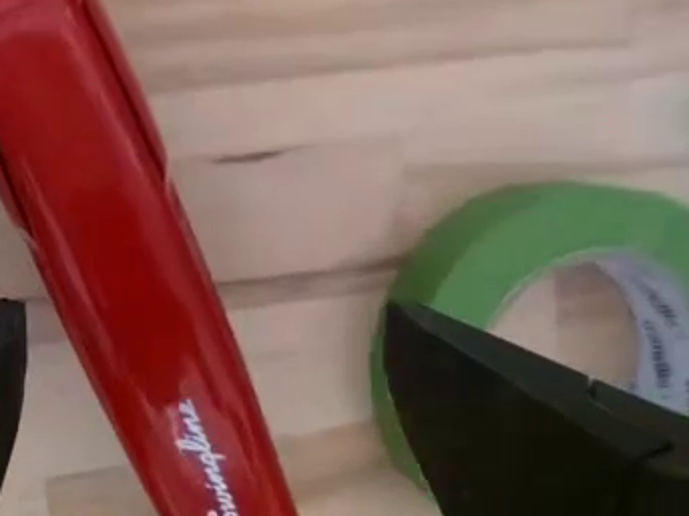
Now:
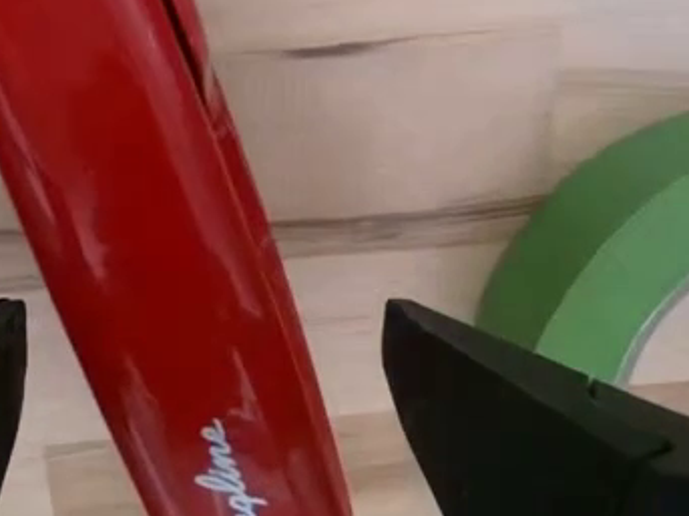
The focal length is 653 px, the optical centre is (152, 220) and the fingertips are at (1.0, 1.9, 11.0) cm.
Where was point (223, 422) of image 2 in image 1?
[193, 400]
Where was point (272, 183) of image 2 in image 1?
[213, 251]
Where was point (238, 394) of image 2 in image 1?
[202, 380]
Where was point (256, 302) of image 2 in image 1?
[210, 324]
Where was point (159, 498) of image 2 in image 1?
[154, 464]
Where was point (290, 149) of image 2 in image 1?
[224, 227]
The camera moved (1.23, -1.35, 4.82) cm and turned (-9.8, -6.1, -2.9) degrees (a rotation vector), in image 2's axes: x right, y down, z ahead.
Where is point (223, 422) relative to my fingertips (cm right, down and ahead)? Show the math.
In image 1: (193, 400)
Lens distortion: small
Without the rotation = (193, 400) rotated by (9.8, 6.1, 2.9) degrees = (255, 289)
Shift in y = 289 - 422 = -133 px
Pixels from centre = 289 - 220 = 69 px
Depth = (focal length * move down - pixels from centre * move ahead) / shift = (653 * (-1.35) - 69 * 4.82) / (-133) = (-881.55 - 332.58) / (-133) = -1214.13 / (-133) = 9.1 cm
Right of the camera = (x - centre x) * depth / focal length = (223 - 152) * 9.1 / 653 = 1.0 cm
Down from the camera = (y - centre y) * depth / focal length = (422 - 220) * 9.1 / 653 = 2.8 cm
Offset = (right, down, depth) - fingertips = (1.0, 2.8, 9.1) - (1.0, 1.9, 11.0) = (0.0, 0.9, -1.9) cm
Would the fingertips close on that exact spot? yes
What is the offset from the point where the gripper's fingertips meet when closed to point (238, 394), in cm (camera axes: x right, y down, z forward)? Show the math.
In image 1: (202, 380)
Lens distortion: small
Without the rotation = (202, 380) rotated by (9.8, 6.1, 2.9) degrees = (265, 271)
Shift in y = 271 - 394 = -123 px
Pixels from centre = 271 - 220 = 51 px
Depth = (focal length * move down - pixels from centre * move ahead) / shift = (653 * (-1.35) - 51 * 4.82) / (-123) = (-881.55 - 245.82) / (-123) = -1127.37 / (-123) = 9.2 cm
Right of the camera = (x - centre x) * depth / focal length = (238 - 152) * 9.2 / 653 = 1.2 cm
Down from the camera = (y - centre y) * depth / focal length = (394 - 220) * 9.2 / 653 = 2.5 cm
Offset = (right, down, depth) - fingertips = (1.2, 2.5, 9.2) - (1.0, 1.9, 11.0) = (0.2, 0.6, -1.8) cm
Would the fingertips close on that exact spot? yes
